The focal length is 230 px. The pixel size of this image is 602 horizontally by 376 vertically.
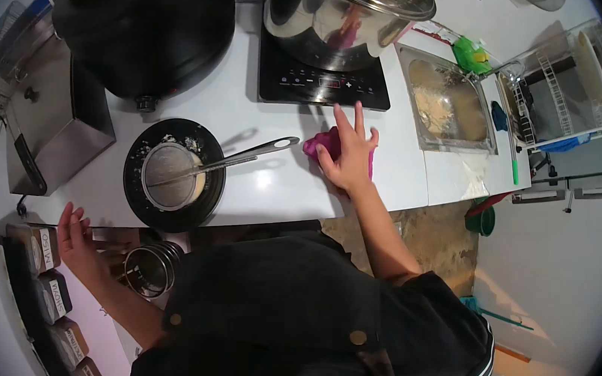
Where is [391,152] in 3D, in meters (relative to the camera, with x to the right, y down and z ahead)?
(0.217, -0.084, 0.514)

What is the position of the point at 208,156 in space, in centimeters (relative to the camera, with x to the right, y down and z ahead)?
(-16.6, -5.7, 38.5)

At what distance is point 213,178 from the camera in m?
0.379

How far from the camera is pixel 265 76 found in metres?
0.395

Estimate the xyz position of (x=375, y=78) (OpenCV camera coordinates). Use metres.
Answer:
(0.165, -0.238, 0.441)

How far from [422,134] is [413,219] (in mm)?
1082

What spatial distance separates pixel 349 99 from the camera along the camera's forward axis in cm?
43.0

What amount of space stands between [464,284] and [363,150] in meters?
1.964

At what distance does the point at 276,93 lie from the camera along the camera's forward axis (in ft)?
1.315

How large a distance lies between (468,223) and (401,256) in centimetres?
168.1

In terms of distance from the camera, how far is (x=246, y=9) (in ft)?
1.500

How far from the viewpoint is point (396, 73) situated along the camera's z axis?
0.531 meters

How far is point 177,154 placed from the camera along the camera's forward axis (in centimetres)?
37.1

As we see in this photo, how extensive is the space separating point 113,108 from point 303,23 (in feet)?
1.519

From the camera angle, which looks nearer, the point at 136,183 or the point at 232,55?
the point at 136,183

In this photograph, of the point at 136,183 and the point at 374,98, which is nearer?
the point at 136,183

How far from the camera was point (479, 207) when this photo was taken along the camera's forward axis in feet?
4.445

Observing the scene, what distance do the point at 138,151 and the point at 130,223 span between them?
16.7 centimetres

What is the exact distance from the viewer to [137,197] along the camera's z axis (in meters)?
0.334

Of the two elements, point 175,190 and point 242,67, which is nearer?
point 175,190

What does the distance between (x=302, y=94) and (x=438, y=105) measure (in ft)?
2.241
